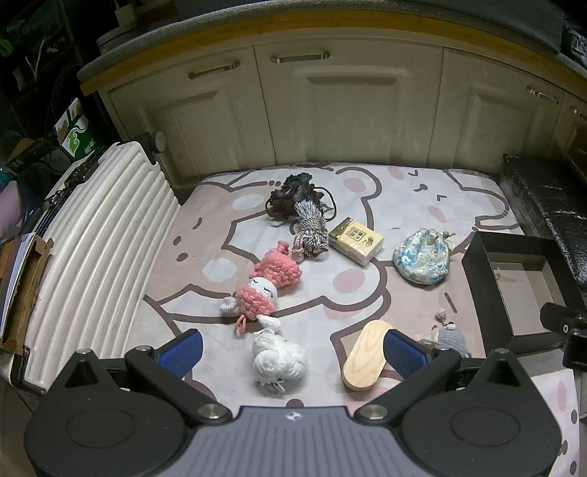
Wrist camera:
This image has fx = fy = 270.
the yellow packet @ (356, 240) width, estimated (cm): 7.7
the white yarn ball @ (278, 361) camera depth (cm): 27.9
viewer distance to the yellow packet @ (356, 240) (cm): 40.3
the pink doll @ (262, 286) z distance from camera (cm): 34.7
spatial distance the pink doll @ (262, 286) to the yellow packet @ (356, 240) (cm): 15.8
